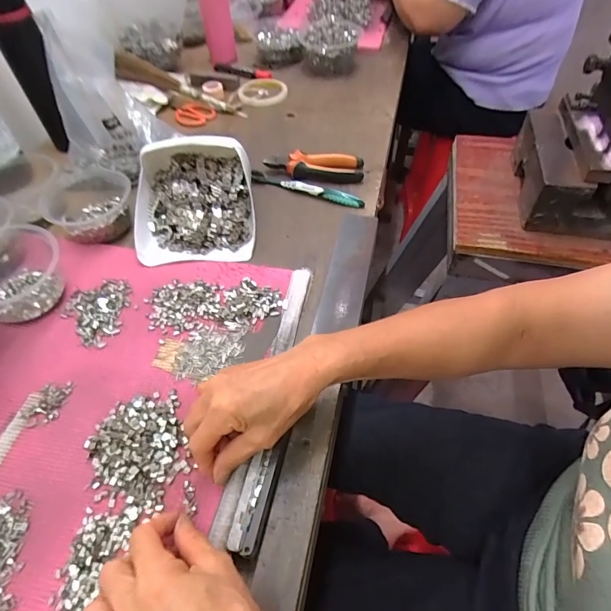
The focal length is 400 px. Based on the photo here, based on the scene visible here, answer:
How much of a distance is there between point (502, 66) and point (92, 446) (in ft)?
3.839

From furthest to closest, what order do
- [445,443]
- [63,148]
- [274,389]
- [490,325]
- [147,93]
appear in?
[147,93], [63,148], [445,443], [490,325], [274,389]

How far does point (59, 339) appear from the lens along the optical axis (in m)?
0.438

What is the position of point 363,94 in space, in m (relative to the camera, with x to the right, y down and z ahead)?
(0.112, -0.409, 0.776)

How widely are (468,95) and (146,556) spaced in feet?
3.964

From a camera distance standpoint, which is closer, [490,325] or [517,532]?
[490,325]

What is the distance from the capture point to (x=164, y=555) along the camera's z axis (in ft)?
0.856

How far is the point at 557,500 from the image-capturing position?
0.383 metres

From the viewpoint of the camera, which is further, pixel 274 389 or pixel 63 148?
pixel 63 148

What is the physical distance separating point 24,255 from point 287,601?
1.562 ft

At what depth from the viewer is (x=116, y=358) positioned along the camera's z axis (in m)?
0.424

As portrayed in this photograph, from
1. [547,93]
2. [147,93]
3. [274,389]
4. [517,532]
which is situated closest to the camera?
[274,389]

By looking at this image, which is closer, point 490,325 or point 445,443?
point 490,325

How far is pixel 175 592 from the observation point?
239mm

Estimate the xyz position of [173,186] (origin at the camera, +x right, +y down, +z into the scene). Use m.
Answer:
(-0.175, -0.158, 0.531)

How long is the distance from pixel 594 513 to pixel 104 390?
0.423m

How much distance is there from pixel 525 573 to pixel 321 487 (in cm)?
20.4

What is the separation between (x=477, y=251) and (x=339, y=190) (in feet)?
0.714

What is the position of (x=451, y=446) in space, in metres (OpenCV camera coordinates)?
(0.172, 0.166, 0.472)

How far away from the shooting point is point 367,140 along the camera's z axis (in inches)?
27.74

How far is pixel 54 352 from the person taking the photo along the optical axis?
1.405ft

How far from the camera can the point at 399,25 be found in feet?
3.358

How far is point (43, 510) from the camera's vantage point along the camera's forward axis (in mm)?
335
